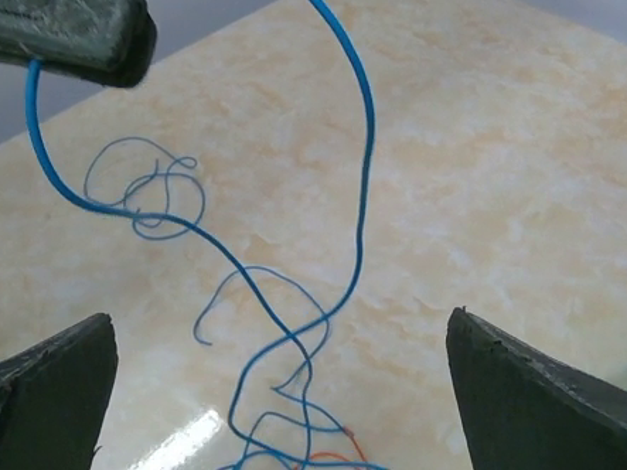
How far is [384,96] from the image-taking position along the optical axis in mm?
591

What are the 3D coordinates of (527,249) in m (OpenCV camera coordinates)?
(0.172, 0.012, 0.451)

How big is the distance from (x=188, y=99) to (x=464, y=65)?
305 millimetres

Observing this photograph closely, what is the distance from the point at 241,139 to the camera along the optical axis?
570mm

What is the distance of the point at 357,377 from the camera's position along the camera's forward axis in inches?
15.56

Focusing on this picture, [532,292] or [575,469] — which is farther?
[532,292]

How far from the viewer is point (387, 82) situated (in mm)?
604

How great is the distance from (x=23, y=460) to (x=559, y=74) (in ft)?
2.02

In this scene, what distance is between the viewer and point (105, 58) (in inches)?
3.45

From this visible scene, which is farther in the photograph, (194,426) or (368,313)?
(368,313)

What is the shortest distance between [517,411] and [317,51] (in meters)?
0.60

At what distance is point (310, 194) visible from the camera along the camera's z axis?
20.15 inches

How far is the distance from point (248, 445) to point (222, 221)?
0.673 feet

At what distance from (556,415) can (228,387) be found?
33.4 cm

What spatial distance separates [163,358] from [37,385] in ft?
1.09

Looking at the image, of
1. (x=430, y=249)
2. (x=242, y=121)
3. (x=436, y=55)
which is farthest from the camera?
(x=436, y=55)

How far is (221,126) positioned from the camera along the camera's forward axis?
1.917 ft

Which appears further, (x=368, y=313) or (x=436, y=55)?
(x=436, y=55)

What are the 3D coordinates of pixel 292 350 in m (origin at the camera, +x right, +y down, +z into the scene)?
(-0.016, 0.086, 0.413)

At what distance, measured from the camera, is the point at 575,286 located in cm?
42.6

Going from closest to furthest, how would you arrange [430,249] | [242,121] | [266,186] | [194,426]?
1. [194,426]
2. [430,249]
3. [266,186]
4. [242,121]

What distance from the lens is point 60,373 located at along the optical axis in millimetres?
109

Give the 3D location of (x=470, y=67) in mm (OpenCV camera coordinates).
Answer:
(169, -181, 608)
